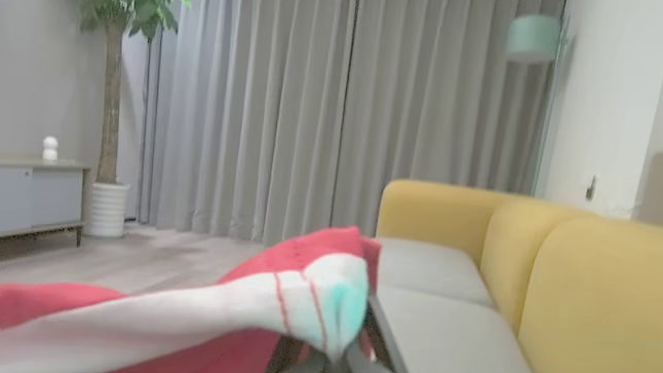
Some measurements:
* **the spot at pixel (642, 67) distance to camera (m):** 1.78
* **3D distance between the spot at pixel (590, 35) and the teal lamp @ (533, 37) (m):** 0.34
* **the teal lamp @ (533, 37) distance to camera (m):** 2.90
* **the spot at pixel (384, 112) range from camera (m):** 3.61
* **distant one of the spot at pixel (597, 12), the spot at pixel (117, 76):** spot at pixel (117, 76)
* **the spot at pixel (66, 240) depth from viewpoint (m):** 3.06
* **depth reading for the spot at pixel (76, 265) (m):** 2.53
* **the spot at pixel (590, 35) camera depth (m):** 2.62
